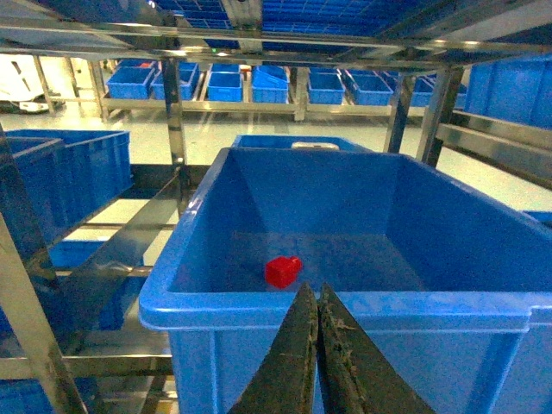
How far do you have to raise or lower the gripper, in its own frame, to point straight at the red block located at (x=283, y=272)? Down 25.9 cm.
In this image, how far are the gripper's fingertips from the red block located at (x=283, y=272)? 41.3 cm.
